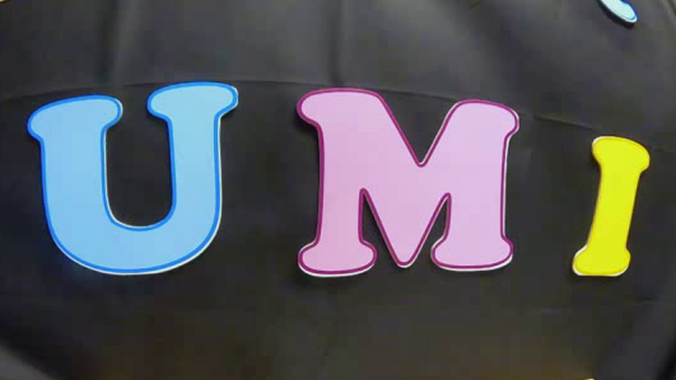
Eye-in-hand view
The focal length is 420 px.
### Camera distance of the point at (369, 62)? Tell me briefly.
It's roughly 58.7cm from the lens.

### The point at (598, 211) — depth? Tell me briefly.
The camera is 63.0cm from the point at (598, 211).

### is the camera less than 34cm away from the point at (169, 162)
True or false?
false

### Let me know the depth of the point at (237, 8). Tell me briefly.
About 56.1cm.

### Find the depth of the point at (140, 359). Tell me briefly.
Close to 58.3cm.

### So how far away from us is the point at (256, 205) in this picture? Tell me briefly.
Somewhere near 57.3cm.

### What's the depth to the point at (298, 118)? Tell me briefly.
56.8cm from the camera.

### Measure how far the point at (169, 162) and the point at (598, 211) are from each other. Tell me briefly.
My estimate is 71.4cm.

